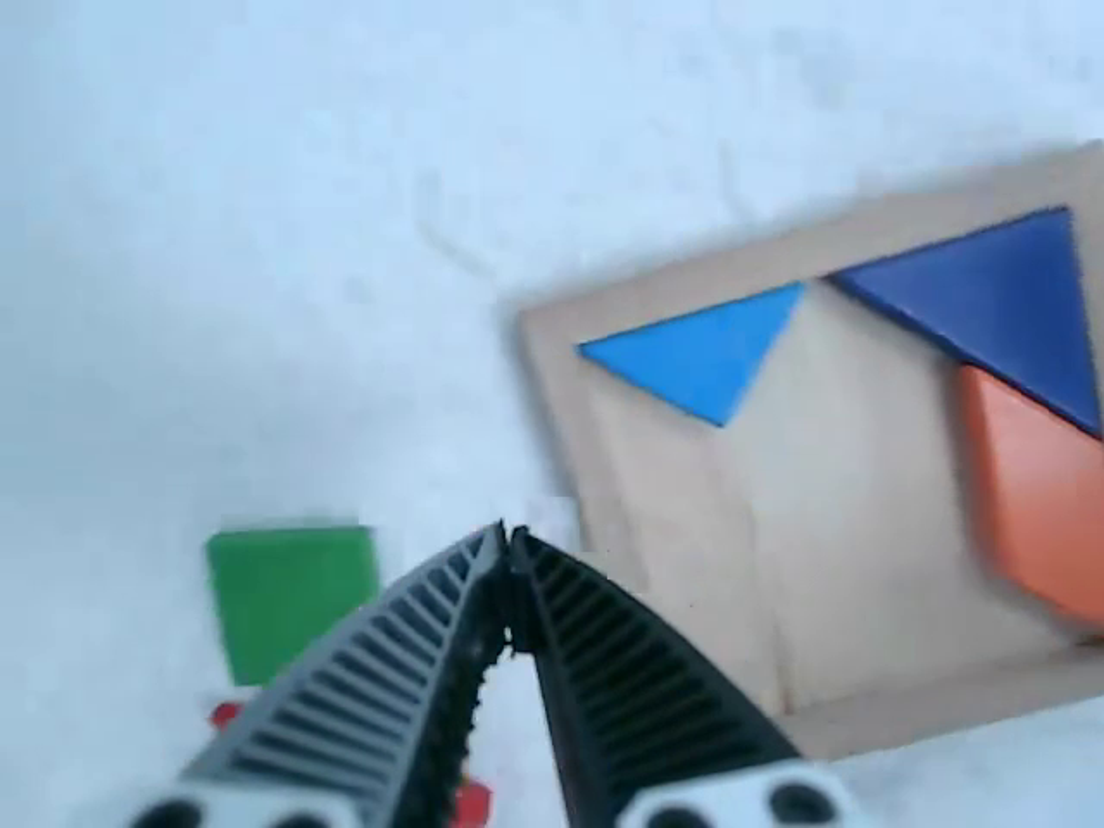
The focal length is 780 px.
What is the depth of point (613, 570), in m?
0.177
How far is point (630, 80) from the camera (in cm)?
15.3
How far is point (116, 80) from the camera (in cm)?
15.2
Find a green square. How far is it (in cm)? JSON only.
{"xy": [288, 594], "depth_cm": 17.1}
